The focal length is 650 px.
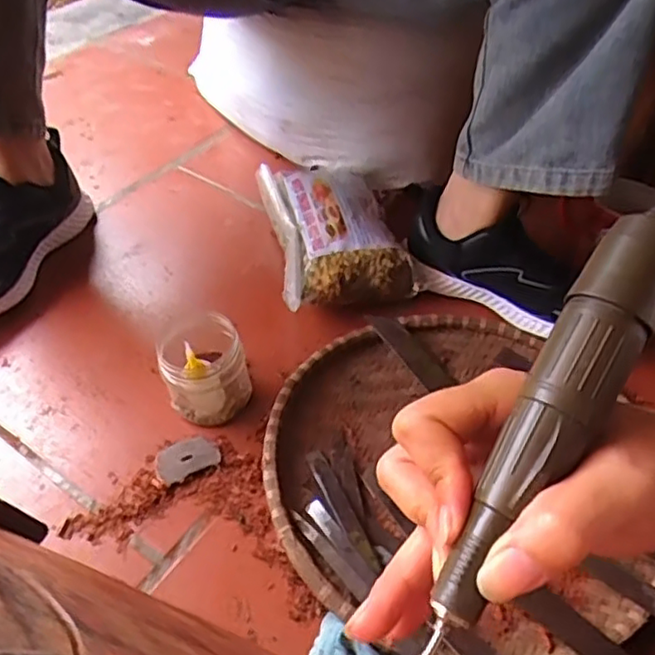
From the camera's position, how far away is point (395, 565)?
22.7 cm

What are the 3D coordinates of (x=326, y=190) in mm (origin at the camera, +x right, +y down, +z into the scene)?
(-1, -154, 726)

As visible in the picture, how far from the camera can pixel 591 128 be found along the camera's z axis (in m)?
0.51

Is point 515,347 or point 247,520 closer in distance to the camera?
point 247,520

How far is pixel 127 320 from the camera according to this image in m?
0.71

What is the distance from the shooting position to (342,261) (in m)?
0.66

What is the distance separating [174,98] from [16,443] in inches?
25.13

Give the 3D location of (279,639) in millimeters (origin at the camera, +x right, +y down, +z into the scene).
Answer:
(-35, 229, 477)

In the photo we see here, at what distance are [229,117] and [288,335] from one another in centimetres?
44.1

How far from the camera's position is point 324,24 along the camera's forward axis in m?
0.75

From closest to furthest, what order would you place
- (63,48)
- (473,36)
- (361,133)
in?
(473,36) < (361,133) < (63,48)

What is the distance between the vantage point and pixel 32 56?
2.146ft

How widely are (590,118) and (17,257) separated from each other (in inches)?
22.87

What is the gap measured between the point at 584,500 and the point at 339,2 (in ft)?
2.20

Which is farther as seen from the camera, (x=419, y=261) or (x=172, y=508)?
(x=419, y=261)

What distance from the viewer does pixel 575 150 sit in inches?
20.70

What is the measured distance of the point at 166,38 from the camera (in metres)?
1.20

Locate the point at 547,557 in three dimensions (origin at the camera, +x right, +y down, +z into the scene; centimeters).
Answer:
(6.3, 6.6, 18.7)

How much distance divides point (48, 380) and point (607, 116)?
554mm

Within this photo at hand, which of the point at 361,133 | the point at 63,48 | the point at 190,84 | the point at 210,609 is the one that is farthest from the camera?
the point at 63,48

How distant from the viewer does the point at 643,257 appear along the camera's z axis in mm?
214

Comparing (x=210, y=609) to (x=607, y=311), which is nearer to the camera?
(x=607, y=311)

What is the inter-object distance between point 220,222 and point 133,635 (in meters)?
0.62
